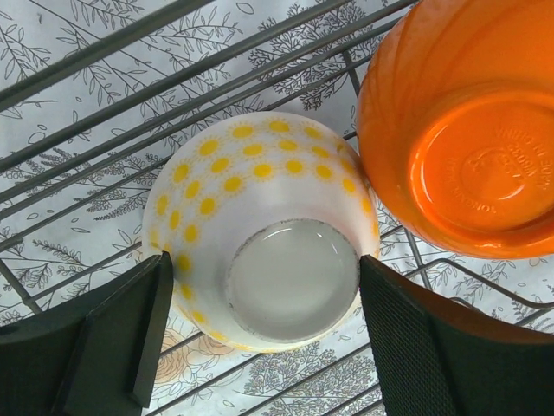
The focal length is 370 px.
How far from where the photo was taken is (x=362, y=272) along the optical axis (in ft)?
0.457

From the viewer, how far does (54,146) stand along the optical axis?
0.183 meters

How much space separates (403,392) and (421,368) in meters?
0.017

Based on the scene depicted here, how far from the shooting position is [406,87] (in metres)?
0.126

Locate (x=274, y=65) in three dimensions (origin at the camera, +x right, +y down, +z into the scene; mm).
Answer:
(-1, -75, 197)

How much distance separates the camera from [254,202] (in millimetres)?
128

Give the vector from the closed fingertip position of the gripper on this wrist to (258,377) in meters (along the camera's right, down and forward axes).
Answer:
(-0.007, 0.090, 0.092)

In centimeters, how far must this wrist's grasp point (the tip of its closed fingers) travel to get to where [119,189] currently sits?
9.5

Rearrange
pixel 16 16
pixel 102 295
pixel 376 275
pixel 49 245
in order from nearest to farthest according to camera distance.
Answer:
pixel 102 295
pixel 376 275
pixel 16 16
pixel 49 245

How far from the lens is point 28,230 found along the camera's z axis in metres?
0.178

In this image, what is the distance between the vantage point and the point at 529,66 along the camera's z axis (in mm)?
108

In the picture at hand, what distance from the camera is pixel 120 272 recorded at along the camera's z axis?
20.5 cm

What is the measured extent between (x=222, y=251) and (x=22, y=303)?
0.146 metres

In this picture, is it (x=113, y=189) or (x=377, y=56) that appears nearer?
(x=377, y=56)

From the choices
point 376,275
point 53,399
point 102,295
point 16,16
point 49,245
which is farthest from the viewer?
point 49,245

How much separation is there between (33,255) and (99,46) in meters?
0.113

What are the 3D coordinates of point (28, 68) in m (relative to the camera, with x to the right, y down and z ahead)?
(-0.118, -0.066, 0.173)

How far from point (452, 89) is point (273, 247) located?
0.074 meters

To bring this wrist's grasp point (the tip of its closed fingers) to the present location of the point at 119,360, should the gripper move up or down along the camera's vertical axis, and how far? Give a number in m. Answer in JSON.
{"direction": "down", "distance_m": 0.018}

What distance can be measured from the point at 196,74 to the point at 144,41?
29 mm

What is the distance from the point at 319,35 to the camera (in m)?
0.198

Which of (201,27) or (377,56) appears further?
(201,27)

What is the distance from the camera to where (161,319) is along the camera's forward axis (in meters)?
0.129

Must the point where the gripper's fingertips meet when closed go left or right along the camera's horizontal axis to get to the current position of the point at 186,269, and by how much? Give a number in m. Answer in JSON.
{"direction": "left", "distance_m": 0.028}

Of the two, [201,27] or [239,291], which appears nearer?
[239,291]

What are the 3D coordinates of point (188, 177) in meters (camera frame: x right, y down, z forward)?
(-0.034, -0.012, 0.143)
